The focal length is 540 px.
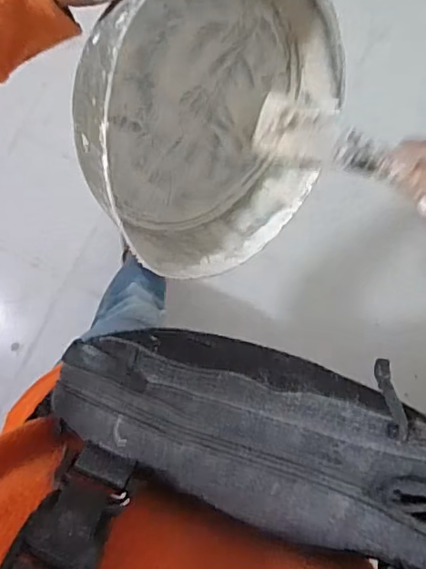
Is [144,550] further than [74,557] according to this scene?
Yes

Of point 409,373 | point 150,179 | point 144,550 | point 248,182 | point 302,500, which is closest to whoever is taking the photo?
point 144,550

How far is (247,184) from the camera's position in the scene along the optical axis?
1.236 ft

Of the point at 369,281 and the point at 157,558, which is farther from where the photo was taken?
the point at 369,281

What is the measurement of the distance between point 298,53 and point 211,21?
0.071 m

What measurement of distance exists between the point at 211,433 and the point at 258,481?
0.032m

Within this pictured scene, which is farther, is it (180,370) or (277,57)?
(277,57)

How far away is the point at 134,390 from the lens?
261mm

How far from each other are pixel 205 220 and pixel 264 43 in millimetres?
118

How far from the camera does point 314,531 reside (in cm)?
27.0

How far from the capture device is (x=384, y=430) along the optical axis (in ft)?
0.956

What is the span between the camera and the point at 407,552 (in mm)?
267

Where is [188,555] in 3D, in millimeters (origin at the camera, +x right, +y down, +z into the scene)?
(-11, 121, 245)

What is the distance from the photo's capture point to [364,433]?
0.952 ft

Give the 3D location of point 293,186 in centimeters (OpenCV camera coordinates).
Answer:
(5.4, -6.7, 36.4)

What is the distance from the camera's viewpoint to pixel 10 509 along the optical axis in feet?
0.770

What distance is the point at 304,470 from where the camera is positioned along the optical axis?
27.4cm

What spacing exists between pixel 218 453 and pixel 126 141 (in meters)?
0.176

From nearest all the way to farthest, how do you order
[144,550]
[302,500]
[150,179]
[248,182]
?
[144,550] → [302,500] → [150,179] → [248,182]

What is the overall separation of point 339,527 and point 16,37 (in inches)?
11.43

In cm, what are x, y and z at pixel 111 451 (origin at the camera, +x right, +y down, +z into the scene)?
(-4.7, 7.6, 24.6)

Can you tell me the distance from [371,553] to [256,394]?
91 mm

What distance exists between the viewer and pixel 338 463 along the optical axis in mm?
278
